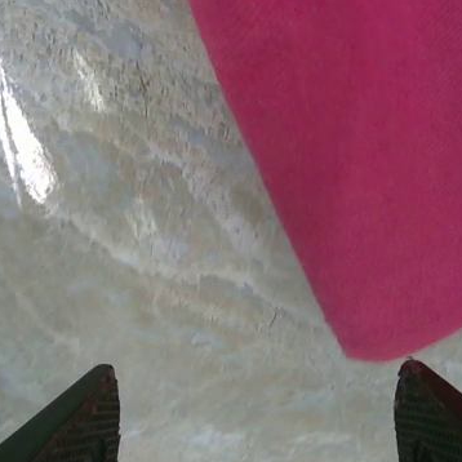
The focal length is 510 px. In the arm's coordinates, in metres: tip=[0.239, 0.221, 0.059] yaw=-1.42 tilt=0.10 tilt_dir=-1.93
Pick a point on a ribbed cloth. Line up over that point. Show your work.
Ribbed cloth: at (432, 61)
Spot straight below the gripper: (237, 234)
Error right in the image ≈ 0.043 m
Error up in the image ≈ 0.050 m
Image right, in the arm's axes = (cos(yaw), sin(yaw)) = (cos(-1.42), sin(-1.42)) = (0.150, -0.989)
Image up, in the arm's axes = (-sin(yaw), cos(yaw)) = (0.989, 0.150)
Move = error right * image right + error up * image up = 0.043 * (0.150, -0.989) + 0.050 * (0.989, 0.150) = (0.056, -0.035) m
New position = tip + move = (0.239, 0.221) + (0.056, -0.035) = (0.295, 0.186) m
Distance to move = sqrt(0.056^2 + (-0.035)^2) = 0.066 m
Lined up before moving (within 0.02 m)? 0.066 >= 0.02, so no
